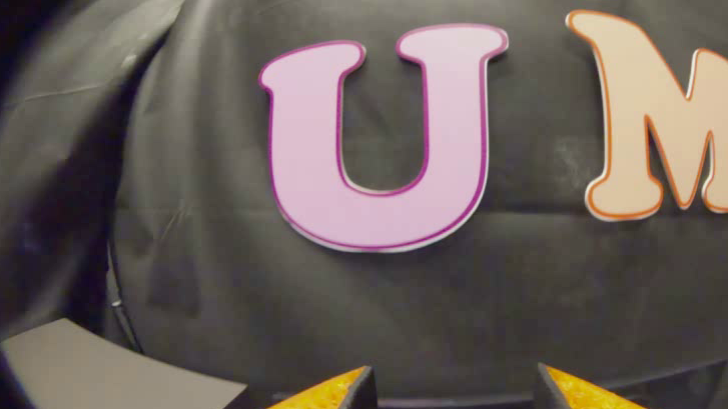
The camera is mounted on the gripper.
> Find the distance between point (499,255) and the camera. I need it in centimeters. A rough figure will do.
Its depth is about 33 centimeters.
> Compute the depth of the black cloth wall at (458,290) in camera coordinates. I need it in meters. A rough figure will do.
0.35 meters or so.
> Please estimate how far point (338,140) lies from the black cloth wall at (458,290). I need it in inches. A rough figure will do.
approx 10 inches
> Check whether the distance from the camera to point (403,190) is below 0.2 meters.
no
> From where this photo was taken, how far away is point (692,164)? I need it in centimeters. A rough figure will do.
I'd estimate 25 centimeters.
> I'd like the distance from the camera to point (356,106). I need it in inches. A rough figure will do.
Estimated at 15 inches.
